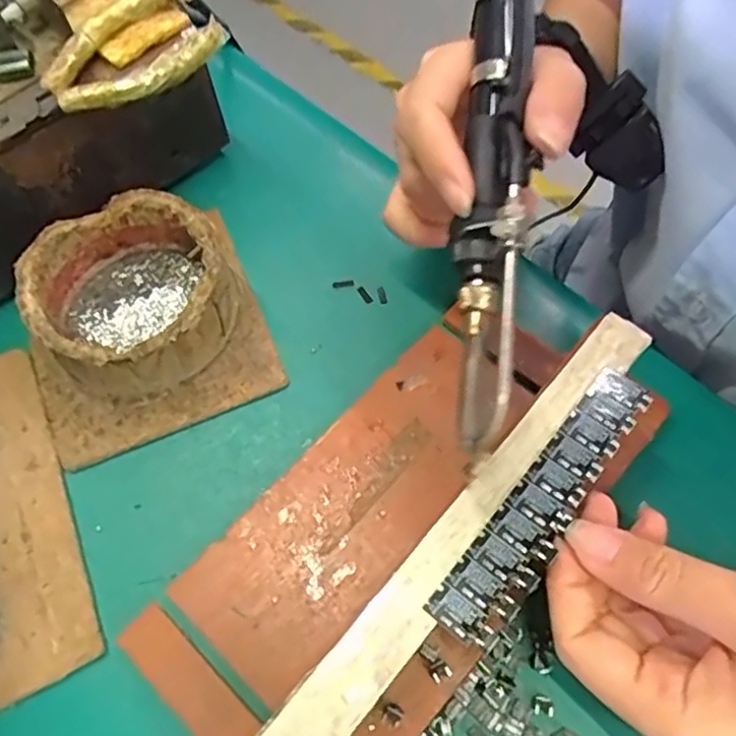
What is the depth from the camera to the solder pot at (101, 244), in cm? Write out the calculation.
Opposite edges: (31, 345), (223, 256)
True size across the line of sight ≈ 9.3 cm
Apparent size = √((223 - 31)² + (345 - 256)²) = 212 px
Focal length ≈ 660 px
Distance = focal length · true size / apparent size = 660 · 9.3 / 212 = 29.0 cm
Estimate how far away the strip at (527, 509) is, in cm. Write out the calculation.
Opposite edges: (639, 384), (452, 633)
True size across the line of sight ≈ 10.4 cm
Apparent size = √((639 - 452)² + (633 - 384)²) = 311 px
Distance = focal length · true size / apparent size = 660 · 10.4 / 311 = 22.1 cm
